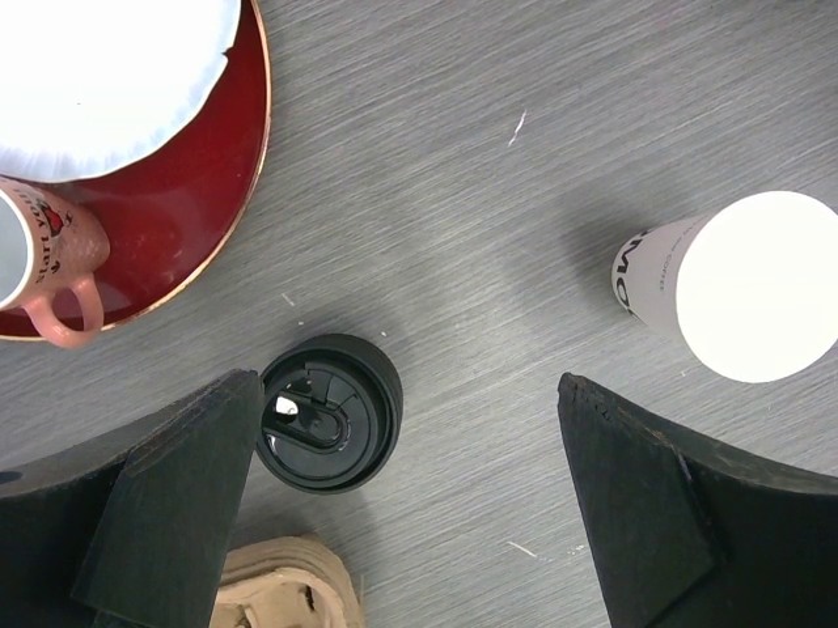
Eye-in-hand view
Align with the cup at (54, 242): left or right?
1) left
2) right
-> 1
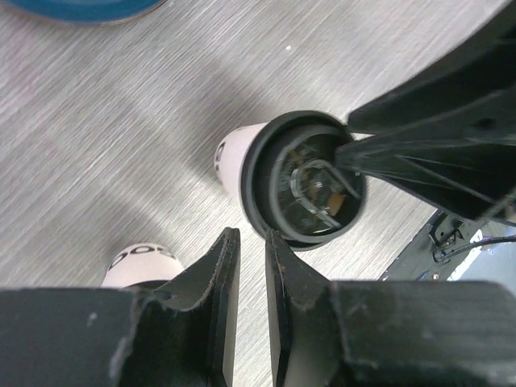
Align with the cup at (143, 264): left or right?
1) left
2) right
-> 1
